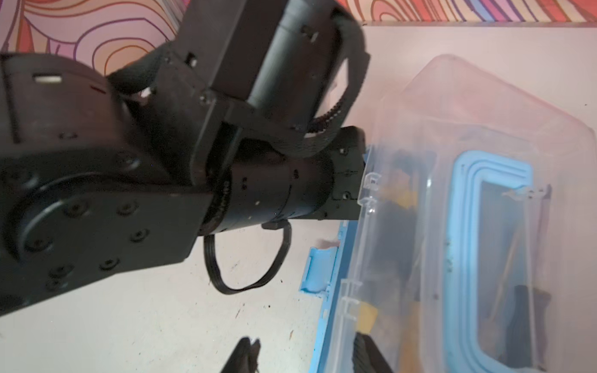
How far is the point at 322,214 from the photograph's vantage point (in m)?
0.226

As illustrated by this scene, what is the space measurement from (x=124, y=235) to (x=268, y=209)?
0.079m

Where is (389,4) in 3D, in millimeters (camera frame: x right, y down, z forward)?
(164, -307, 520)

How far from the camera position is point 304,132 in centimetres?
14.0

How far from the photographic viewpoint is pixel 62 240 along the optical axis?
0.281 feet

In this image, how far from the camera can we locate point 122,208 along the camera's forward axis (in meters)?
0.092

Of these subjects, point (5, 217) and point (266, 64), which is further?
point (266, 64)

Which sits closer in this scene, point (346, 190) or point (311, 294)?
point (346, 190)

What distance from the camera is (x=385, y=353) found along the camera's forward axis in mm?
218

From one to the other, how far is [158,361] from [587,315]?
438mm

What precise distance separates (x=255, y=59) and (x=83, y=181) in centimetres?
6.9

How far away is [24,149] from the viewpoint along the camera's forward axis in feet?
0.245

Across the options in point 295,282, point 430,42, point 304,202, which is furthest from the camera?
point 430,42

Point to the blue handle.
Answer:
(465, 270)

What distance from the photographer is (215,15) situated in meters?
0.106

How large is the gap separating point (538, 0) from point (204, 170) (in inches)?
22.66

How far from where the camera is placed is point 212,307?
351 mm

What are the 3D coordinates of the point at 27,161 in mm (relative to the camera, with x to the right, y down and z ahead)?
(-69, -6, 74)
